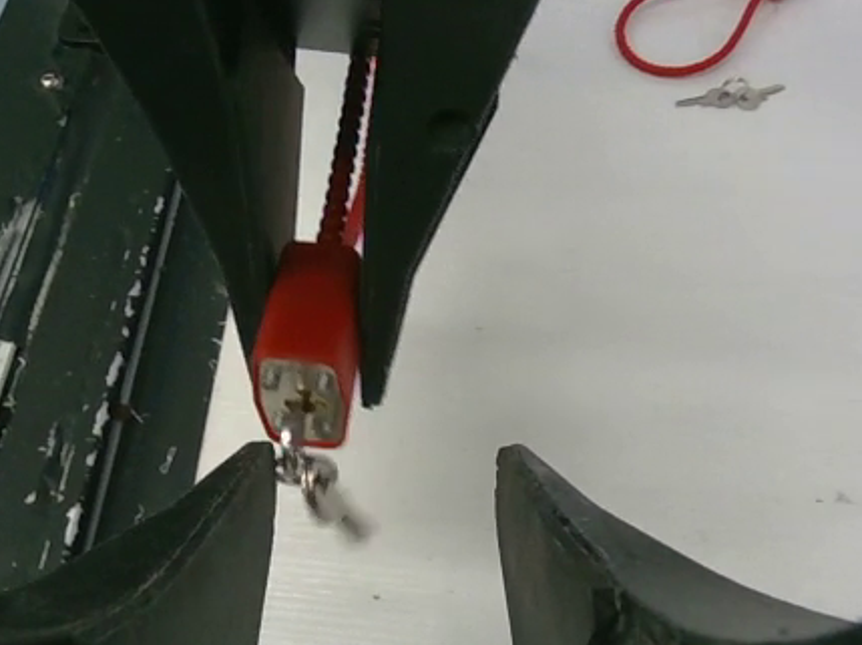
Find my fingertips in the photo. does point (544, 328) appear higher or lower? higher
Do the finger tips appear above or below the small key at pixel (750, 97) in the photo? below
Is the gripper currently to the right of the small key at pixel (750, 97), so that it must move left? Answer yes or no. no
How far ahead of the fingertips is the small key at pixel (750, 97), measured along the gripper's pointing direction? about 12.1 in
